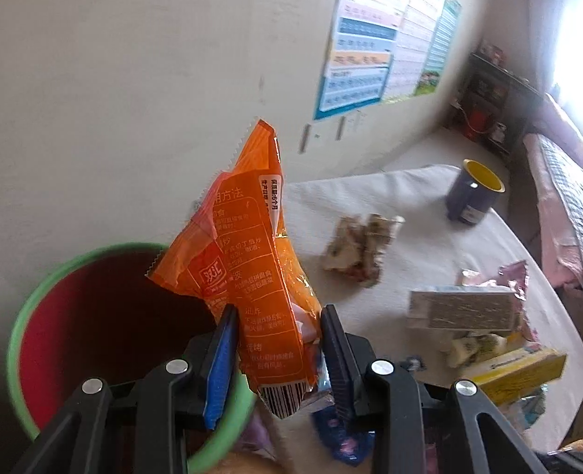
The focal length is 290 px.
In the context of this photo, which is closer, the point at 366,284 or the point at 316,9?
the point at 366,284

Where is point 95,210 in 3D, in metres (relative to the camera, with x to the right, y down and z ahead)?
(-0.307, -0.044, 0.371)

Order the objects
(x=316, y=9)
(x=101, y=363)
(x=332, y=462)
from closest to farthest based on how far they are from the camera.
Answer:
1. (x=332, y=462)
2. (x=101, y=363)
3. (x=316, y=9)

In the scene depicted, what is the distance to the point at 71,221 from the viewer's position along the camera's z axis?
1.123ft

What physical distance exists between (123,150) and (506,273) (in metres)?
0.584

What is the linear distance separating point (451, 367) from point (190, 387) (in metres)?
0.268

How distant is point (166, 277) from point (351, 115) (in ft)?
2.726

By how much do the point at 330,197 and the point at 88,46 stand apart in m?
0.388

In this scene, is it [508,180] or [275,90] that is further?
[508,180]

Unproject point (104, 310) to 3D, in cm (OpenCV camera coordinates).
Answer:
(-22.5, 8.7, 28.3)

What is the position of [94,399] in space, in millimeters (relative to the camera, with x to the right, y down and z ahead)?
(-54, 45, 55)

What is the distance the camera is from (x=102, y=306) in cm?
28.0

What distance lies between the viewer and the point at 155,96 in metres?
0.343

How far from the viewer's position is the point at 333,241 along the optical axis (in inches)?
11.59

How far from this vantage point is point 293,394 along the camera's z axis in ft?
0.339

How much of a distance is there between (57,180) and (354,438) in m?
0.458

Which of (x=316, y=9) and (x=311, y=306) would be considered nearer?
(x=311, y=306)

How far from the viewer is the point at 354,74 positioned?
0.688 metres

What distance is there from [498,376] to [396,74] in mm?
1018

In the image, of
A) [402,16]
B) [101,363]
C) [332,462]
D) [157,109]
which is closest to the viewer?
[332,462]

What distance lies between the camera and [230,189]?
126 mm

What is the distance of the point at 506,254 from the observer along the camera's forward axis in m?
0.392

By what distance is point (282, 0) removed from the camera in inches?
14.78
